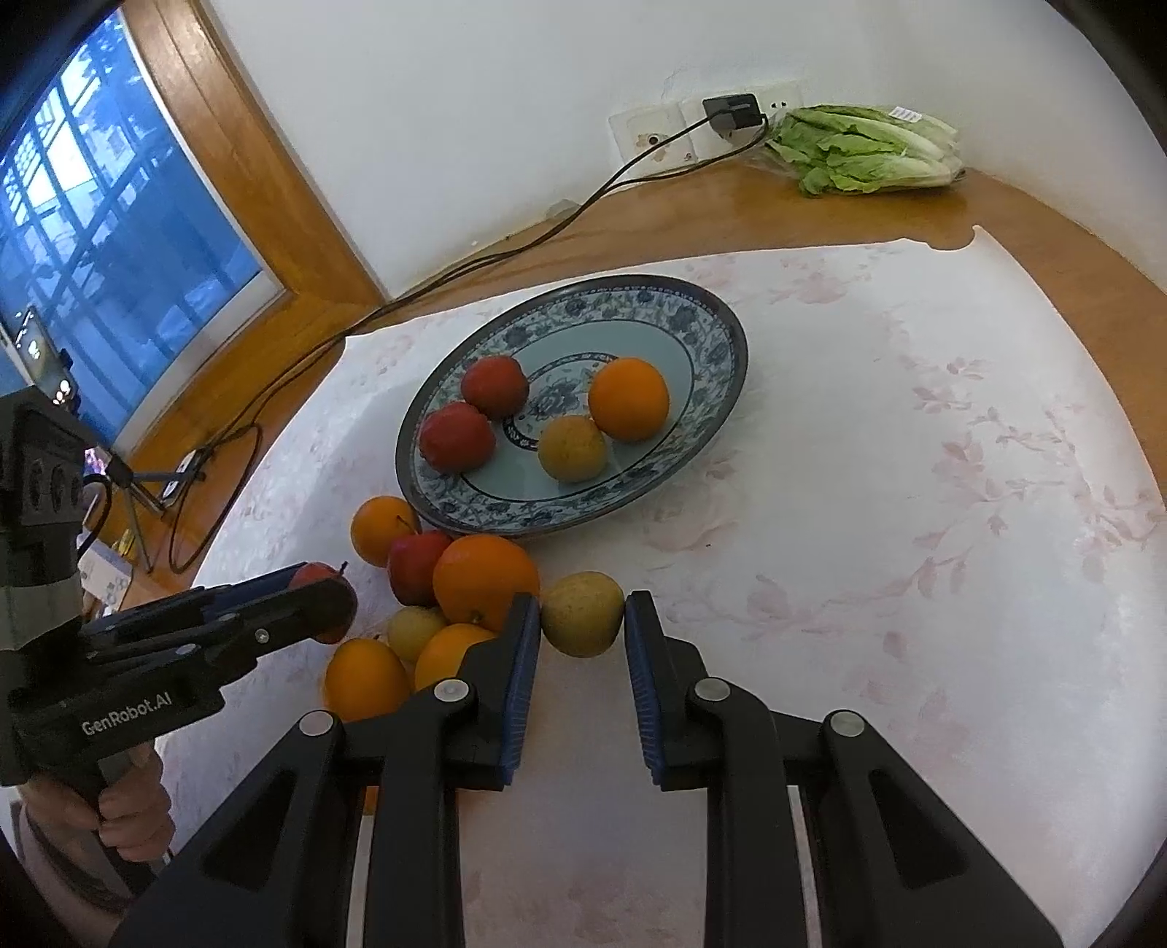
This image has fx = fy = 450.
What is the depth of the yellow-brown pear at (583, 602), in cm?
12.6
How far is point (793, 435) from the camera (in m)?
0.158
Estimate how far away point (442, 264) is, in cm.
47.1
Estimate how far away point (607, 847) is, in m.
0.098
